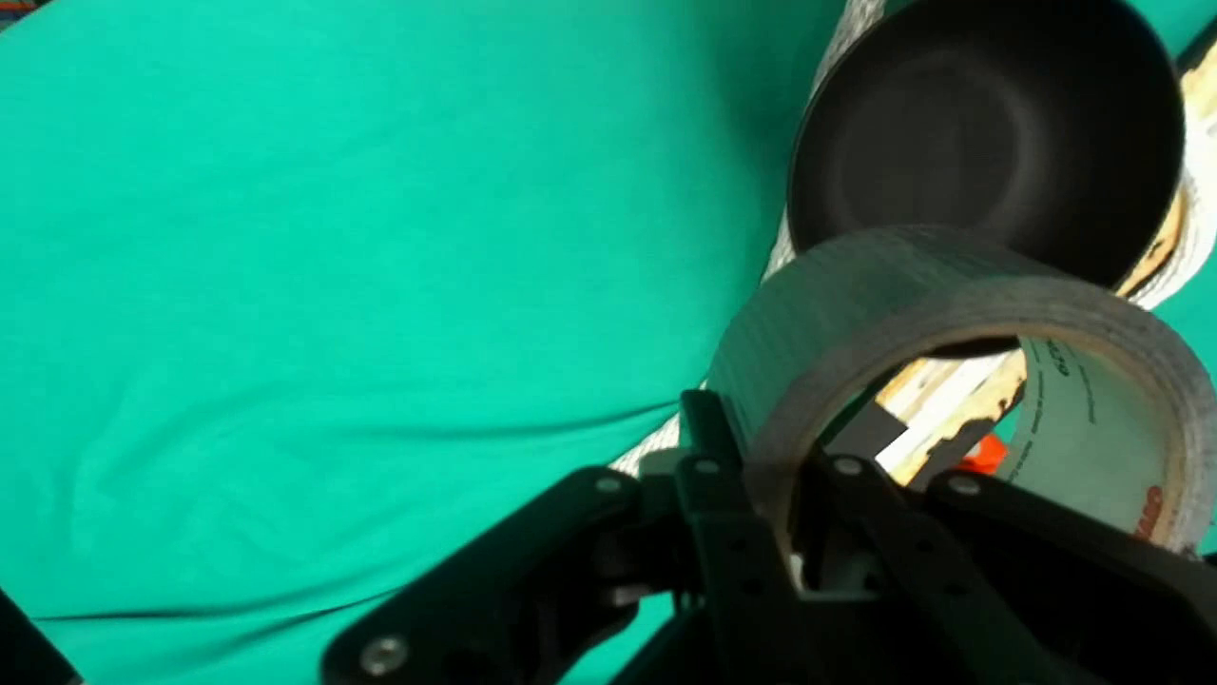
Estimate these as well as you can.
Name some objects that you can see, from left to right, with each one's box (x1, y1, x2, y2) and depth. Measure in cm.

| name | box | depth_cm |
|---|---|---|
| green cloth | [0, 0, 840, 685] | 43.9 |
| black bowl | [788, 0, 1185, 288] | 35.3 |

